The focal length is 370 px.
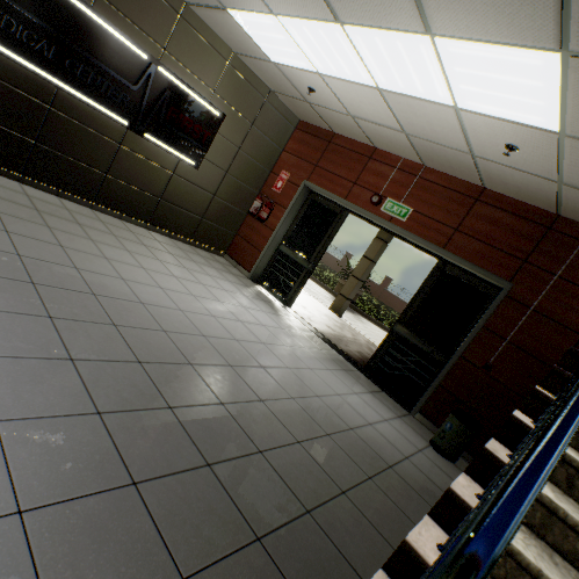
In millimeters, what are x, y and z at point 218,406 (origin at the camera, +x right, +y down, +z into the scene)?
(-550, 905, 2824)

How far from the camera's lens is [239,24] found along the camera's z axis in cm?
501

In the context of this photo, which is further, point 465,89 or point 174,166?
point 174,166

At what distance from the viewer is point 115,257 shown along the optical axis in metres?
4.51

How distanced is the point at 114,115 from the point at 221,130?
1887mm

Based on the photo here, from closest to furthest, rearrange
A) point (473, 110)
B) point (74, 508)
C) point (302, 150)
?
point (74, 508), point (473, 110), point (302, 150)

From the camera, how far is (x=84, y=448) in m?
1.82

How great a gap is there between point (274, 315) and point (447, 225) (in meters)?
3.02

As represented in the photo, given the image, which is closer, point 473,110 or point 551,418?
point 551,418

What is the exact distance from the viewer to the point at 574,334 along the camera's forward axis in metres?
4.56

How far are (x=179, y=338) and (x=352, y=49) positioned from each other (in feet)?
11.3

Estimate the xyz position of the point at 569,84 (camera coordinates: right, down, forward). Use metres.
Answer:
(1.96, -1.44, 2.71)

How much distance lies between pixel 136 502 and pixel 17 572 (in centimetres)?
53

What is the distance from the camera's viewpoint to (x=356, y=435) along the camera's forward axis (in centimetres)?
374

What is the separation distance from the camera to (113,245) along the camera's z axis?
4.86 metres

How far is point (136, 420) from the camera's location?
2196 millimetres

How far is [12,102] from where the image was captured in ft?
15.1

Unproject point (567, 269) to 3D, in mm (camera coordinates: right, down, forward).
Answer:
(3458, -239, 4733)

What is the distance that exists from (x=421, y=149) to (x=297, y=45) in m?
2.20

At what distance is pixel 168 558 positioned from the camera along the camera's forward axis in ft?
5.11

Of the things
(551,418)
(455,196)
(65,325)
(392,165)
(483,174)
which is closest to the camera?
(551,418)

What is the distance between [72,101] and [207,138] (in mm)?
2130
